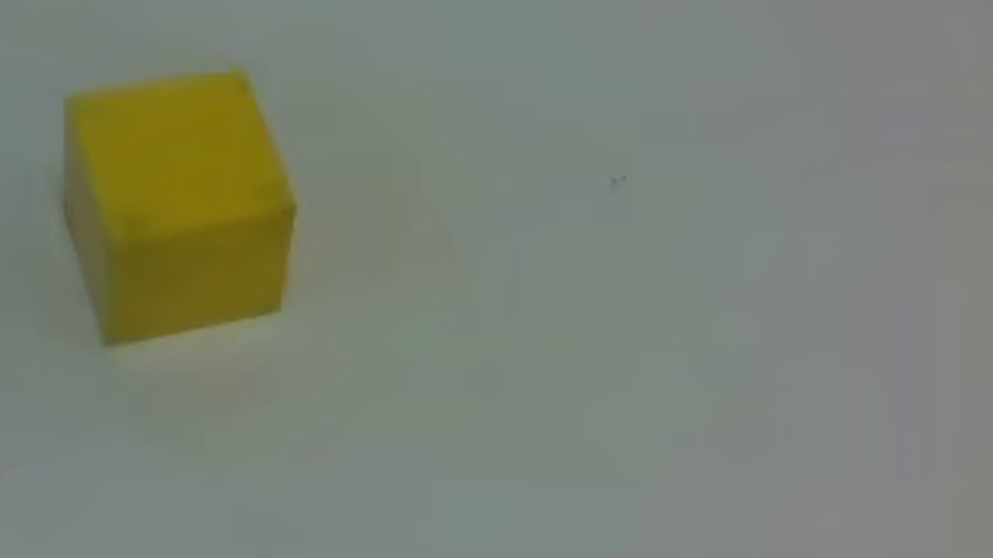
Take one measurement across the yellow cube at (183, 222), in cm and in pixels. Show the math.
True span ≈ 5.2 cm
Edge pixels: (156, 85), (203, 323)
Apparent span = √((203 - 156)² + (323 - 85)²) = 243 px
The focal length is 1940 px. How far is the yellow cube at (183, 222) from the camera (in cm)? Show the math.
Distance = focal length × true span / apparent span = 1940 × 5.2 / 243 = 41.5 cm
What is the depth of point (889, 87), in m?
0.476
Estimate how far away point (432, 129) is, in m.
0.461
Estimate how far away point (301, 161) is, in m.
0.453
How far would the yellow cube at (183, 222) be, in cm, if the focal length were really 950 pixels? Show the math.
Distance = focal length × true span / apparent span = 950 × 5.2 / 243 = 20.3 cm
